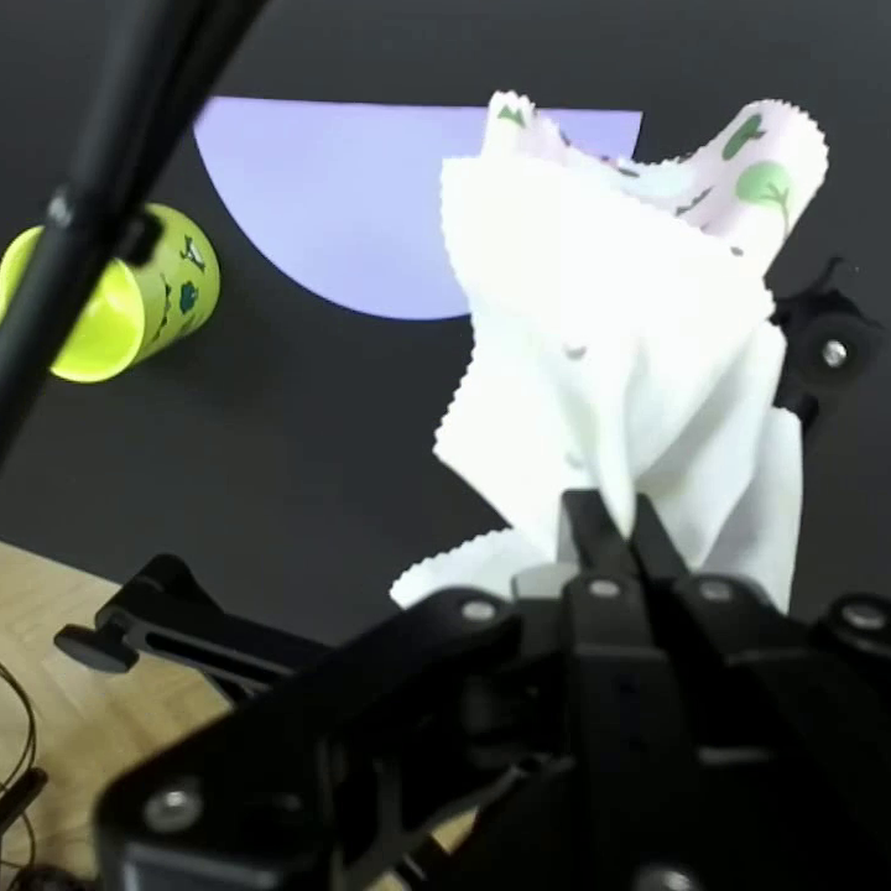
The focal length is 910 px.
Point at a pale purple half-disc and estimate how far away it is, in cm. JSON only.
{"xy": [323, 168], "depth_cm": 52.6}
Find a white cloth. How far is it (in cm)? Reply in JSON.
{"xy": [609, 251], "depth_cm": 17.8}
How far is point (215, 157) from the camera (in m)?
0.537
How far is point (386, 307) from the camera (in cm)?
55.1
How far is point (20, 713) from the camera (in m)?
1.917
